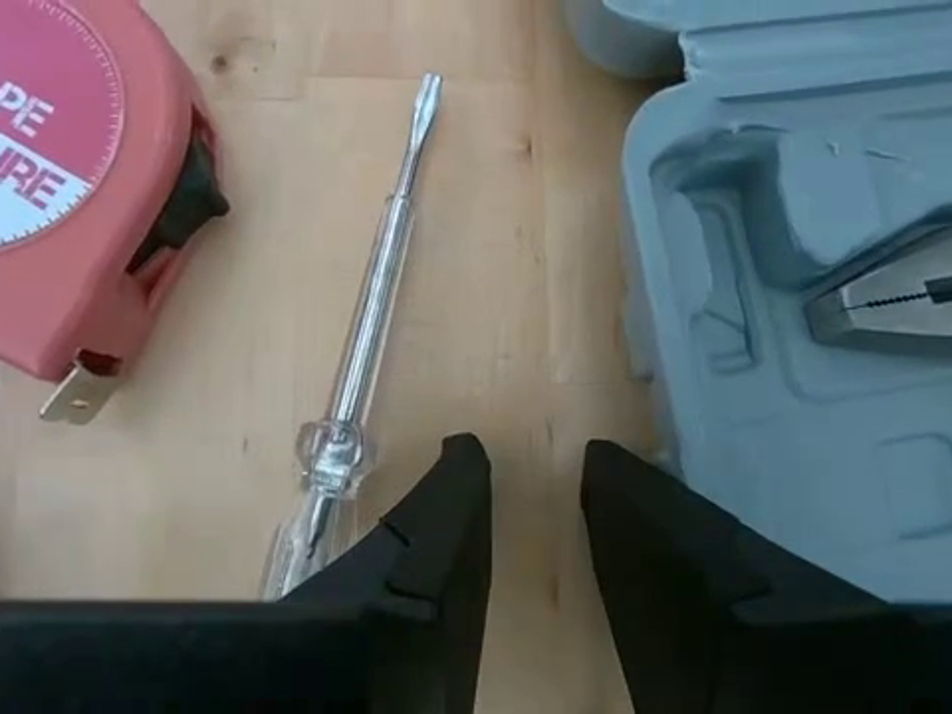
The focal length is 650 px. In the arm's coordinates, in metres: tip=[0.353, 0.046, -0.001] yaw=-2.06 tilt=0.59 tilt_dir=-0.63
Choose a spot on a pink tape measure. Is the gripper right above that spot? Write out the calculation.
Pink tape measure: at (34, 191)
Spot straight below the gripper: (546, 476)
Gap right in the picture ≈ -0.075 m
Gap up in the picture ≈ 0.037 m
Picture right, in the arm's axes = (cos(yaw), sin(yaw)) = (cos(-2.06), sin(-2.06)) = (-0.470, -0.883)
Picture up, in the arm's axes = (-sin(yaw), cos(yaw)) = (0.883, -0.470)
Move = gap right · picture right + gap up · picture up = -0.075 · (-0.470, -0.883) + 0.037 · (0.883, -0.470) = (0.068, 0.049) m
Target = tip + move = (0.353, 0.046) + (0.068, 0.049) = (0.421, 0.095) m
Distance to move = √(0.068² + 0.049²) = 0.084 m
Lined up (within 0.02 m)? 0.084 ≥ 0.02, so no
